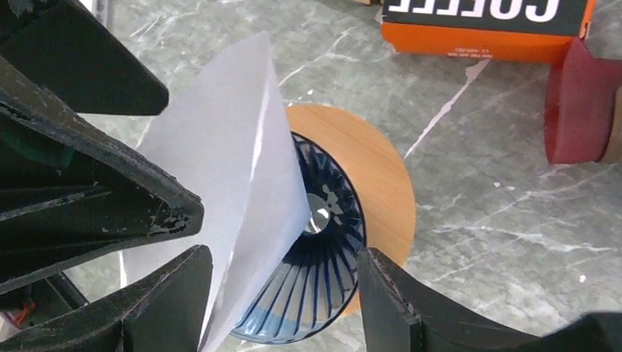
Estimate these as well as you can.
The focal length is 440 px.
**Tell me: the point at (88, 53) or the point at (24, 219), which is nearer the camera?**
point at (24, 219)

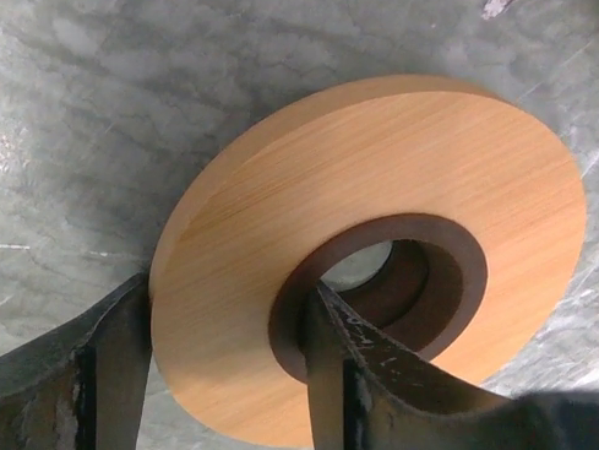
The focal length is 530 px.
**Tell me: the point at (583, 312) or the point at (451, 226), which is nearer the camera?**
point at (451, 226)

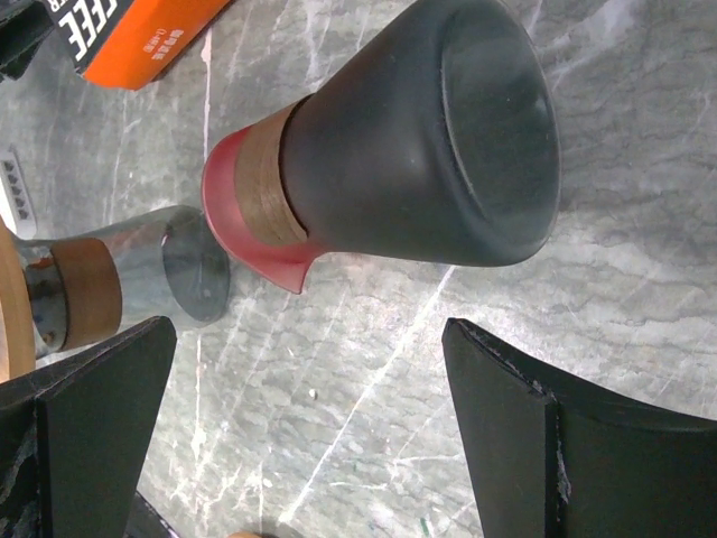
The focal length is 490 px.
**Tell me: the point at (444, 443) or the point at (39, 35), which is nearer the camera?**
point at (444, 443)

